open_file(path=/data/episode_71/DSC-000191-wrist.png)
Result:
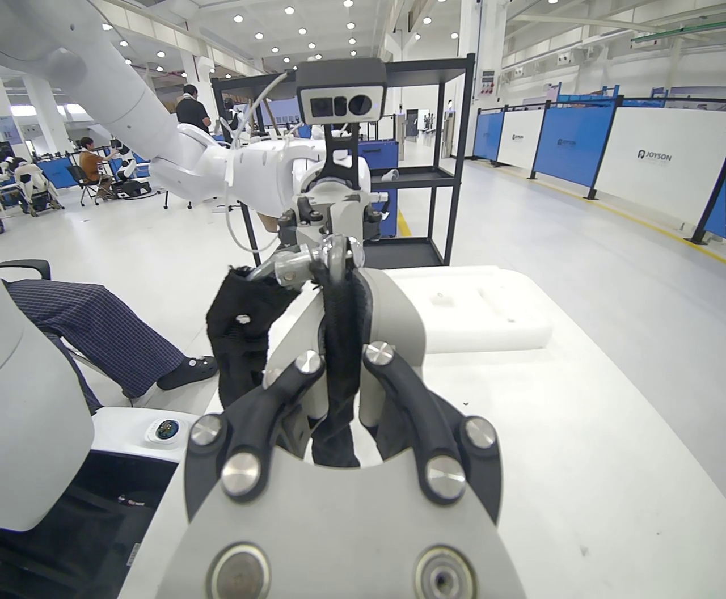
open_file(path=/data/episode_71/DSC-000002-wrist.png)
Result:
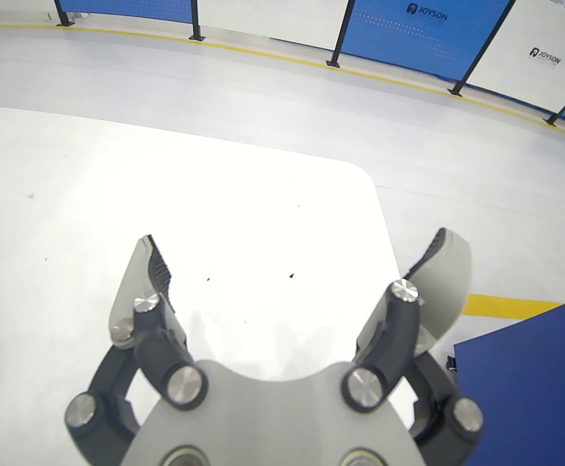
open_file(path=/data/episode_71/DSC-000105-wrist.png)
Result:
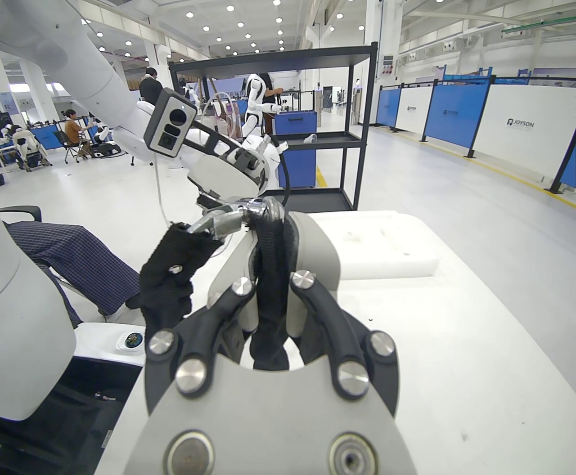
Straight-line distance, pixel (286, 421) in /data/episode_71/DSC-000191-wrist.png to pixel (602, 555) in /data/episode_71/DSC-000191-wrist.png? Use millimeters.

339mm

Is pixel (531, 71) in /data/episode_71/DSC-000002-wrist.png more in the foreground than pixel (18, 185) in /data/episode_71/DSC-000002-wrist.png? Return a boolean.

False

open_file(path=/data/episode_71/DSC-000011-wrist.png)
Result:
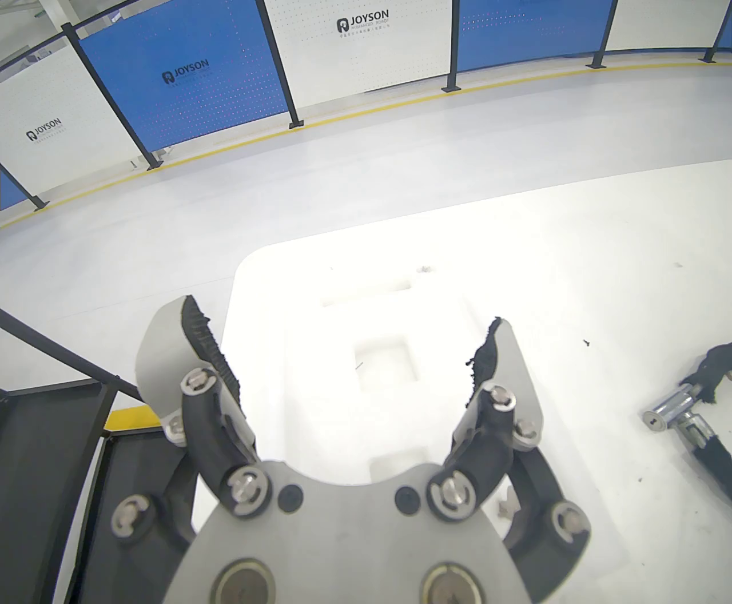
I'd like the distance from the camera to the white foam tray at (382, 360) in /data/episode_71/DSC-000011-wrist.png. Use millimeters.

225mm

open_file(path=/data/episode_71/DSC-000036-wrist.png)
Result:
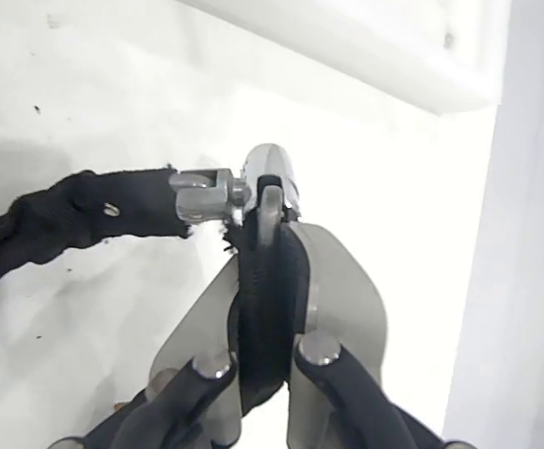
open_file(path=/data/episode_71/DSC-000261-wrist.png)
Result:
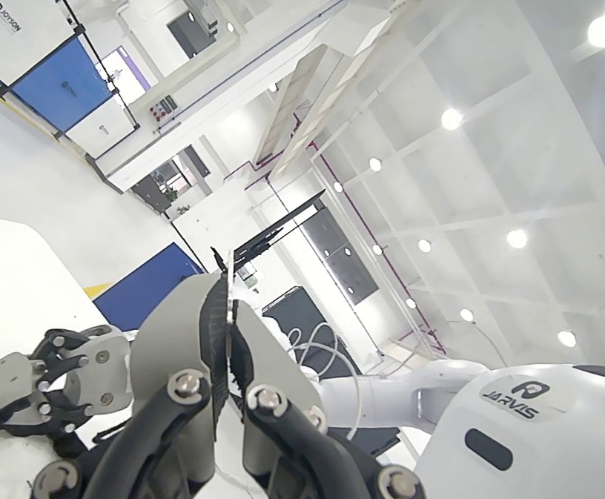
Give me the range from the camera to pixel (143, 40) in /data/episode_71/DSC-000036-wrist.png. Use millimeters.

187mm

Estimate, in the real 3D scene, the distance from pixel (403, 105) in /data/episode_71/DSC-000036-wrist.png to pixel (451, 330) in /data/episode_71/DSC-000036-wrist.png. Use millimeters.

205mm

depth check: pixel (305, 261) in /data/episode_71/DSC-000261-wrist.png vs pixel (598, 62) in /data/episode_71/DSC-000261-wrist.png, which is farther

Pixel (305, 261) in /data/episode_71/DSC-000261-wrist.png

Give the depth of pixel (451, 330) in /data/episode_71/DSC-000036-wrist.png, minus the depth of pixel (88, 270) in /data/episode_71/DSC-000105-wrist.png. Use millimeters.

-468mm

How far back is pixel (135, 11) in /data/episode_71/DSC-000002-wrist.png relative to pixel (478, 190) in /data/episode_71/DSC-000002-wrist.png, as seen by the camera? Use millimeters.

502mm

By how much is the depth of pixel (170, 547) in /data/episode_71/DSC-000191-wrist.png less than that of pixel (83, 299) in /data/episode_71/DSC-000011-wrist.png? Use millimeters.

1157mm

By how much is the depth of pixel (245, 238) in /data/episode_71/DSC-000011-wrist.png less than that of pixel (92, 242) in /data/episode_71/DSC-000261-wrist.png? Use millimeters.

1673mm

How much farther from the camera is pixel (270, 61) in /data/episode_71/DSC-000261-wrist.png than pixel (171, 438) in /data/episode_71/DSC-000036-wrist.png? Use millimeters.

5158mm

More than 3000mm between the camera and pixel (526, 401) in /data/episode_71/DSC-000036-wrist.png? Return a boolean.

False

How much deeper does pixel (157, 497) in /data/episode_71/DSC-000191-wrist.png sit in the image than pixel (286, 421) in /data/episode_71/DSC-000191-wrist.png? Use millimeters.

491mm

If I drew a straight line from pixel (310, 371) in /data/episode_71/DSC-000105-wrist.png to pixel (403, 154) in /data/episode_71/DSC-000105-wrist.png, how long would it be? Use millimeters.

3901mm

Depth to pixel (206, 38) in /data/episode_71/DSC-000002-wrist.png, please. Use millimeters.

2215mm

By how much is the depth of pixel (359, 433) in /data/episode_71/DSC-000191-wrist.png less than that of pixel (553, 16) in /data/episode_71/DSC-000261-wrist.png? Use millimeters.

2703mm

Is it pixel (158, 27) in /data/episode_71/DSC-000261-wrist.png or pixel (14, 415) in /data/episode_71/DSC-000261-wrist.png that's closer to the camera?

Pixel (14, 415) in /data/episode_71/DSC-000261-wrist.png

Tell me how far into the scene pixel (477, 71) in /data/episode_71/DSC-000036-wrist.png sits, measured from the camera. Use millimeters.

274mm

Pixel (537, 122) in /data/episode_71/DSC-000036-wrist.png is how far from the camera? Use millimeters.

1704mm

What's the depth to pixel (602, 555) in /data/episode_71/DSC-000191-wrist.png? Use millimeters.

206mm

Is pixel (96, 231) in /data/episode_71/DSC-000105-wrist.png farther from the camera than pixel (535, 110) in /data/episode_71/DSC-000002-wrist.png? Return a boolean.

False

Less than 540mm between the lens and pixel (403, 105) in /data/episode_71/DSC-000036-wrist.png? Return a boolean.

True

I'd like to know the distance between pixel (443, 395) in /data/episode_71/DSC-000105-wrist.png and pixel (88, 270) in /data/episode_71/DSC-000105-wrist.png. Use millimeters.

1116mm

